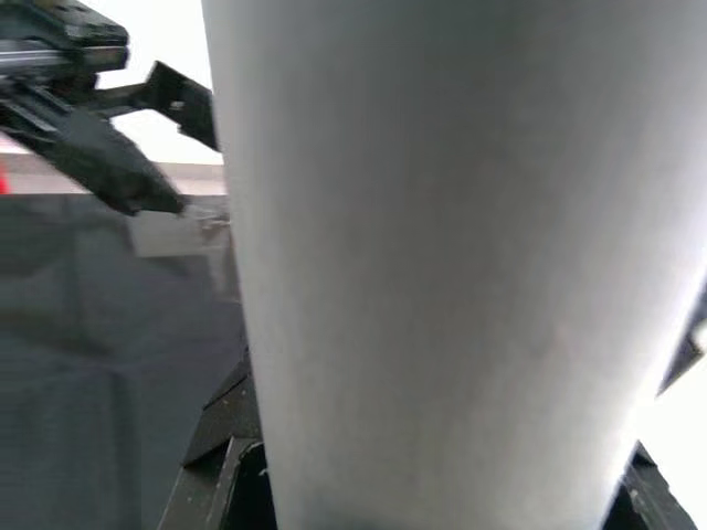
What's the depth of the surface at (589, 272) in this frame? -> 4.0 cm.
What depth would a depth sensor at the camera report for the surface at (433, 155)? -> 3.7 cm.
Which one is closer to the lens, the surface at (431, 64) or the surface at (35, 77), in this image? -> The surface at (431, 64).
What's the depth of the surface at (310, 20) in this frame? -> 3.7 cm.
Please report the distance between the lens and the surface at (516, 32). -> 3.4 cm.
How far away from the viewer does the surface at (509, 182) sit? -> 3.7 cm.
